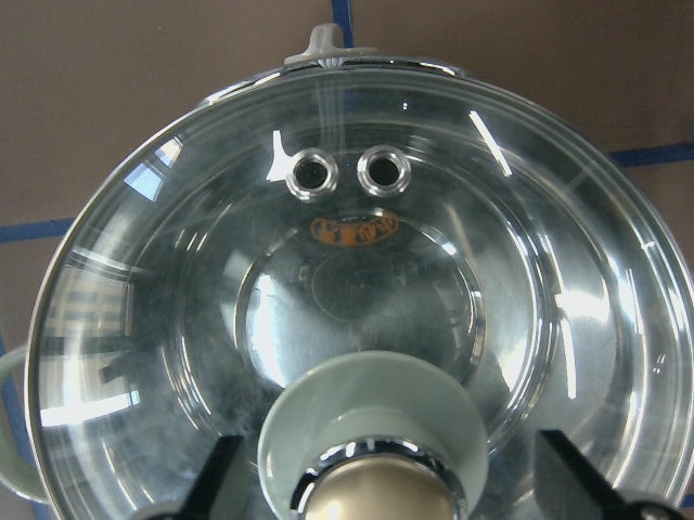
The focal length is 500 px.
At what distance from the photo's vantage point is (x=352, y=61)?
0.553 feet

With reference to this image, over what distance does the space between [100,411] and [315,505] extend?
11.2 cm

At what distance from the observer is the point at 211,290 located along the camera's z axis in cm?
24.0

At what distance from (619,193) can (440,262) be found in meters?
0.108

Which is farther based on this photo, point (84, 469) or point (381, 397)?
point (84, 469)

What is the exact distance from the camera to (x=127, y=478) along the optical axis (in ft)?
0.647

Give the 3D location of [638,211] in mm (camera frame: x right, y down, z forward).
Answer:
(95, -15, 167)

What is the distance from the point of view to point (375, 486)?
0.119 meters

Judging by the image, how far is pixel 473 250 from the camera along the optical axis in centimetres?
25.4

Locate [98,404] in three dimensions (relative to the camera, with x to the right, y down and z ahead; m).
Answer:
(-0.097, 0.056, 0.190)

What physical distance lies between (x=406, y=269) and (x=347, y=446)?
0.151 meters

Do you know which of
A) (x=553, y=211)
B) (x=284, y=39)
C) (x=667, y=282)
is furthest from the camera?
(x=284, y=39)

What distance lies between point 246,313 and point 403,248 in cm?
8.9

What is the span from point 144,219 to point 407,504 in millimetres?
126

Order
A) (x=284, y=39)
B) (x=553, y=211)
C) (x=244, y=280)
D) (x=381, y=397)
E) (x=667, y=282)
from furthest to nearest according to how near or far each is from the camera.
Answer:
(x=284, y=39) > (x=244, y=280) > (x=553, y=211) > (x=667, y=282) > (x=381, y=397)

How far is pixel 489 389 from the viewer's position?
0.877ft

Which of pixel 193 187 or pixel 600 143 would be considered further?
pixel 600 143

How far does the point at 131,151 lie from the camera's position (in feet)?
0.957

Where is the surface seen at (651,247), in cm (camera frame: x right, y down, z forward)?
(10.1, -0.3, 17.0)

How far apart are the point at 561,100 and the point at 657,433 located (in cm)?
18.7

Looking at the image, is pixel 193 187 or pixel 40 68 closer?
pixel 193 187

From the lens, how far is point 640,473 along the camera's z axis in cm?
19.1

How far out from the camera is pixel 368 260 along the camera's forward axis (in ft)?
0.872
